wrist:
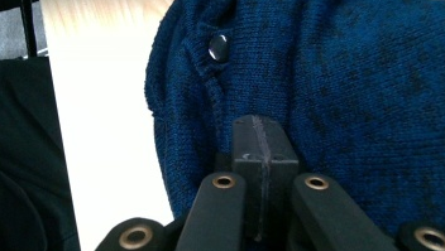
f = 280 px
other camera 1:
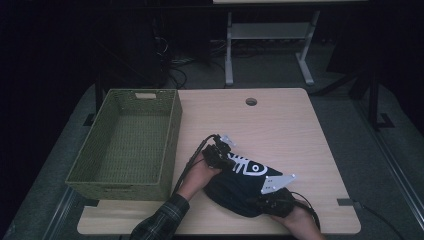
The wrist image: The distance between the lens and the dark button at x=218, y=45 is 4 inches.
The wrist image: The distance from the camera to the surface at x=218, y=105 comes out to 4 inches.
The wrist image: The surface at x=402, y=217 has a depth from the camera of 3 inches.
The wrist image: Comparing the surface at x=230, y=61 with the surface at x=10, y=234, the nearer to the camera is the surface at x=230, y=61.
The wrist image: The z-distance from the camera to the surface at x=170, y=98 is 5 inches.
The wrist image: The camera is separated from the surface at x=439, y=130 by 4 inches.
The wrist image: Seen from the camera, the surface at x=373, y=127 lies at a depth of 4 inches.
